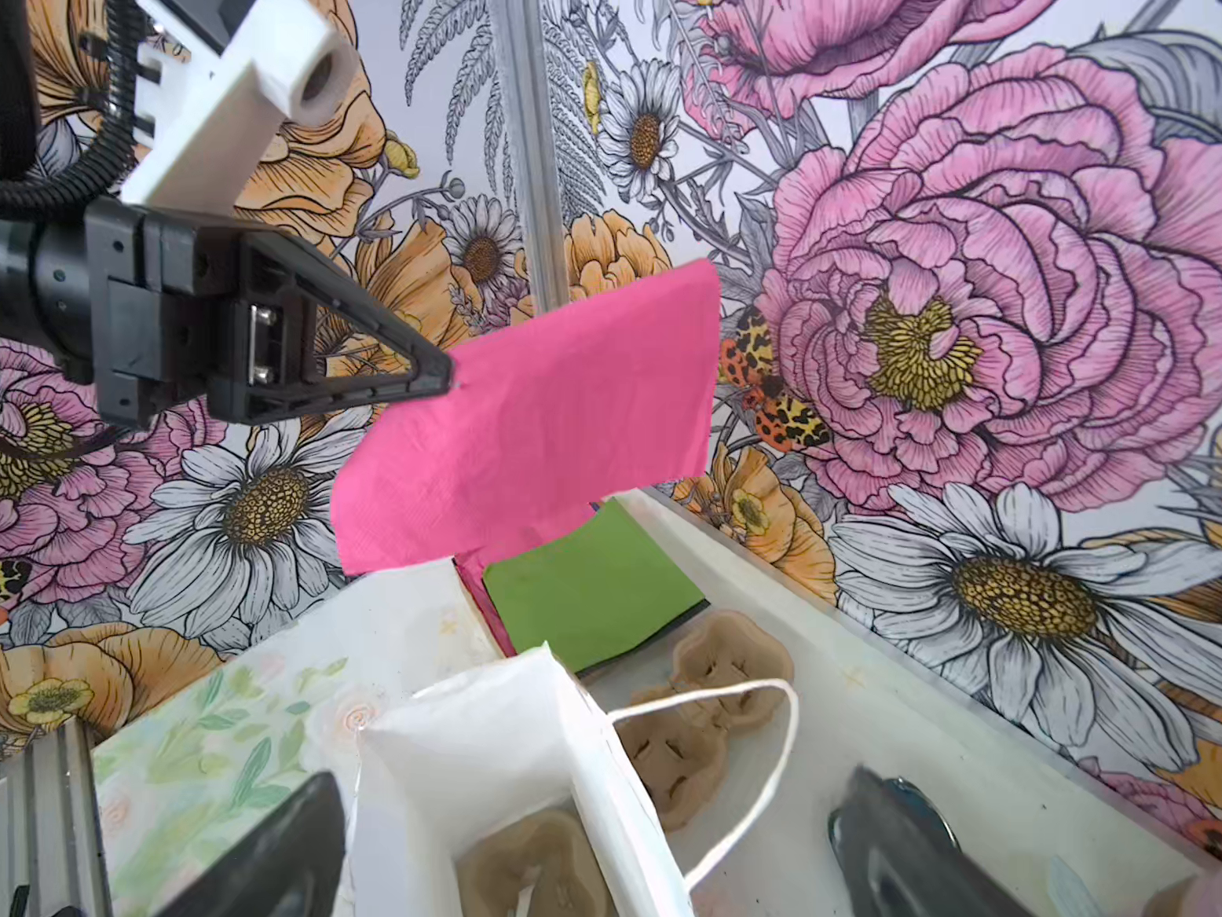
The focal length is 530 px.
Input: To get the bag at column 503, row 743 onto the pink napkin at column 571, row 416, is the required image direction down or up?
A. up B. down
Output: A
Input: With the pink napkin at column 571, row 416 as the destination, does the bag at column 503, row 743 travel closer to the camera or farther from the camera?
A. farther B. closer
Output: B
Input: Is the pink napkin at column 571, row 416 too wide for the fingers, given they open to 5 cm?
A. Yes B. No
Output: A
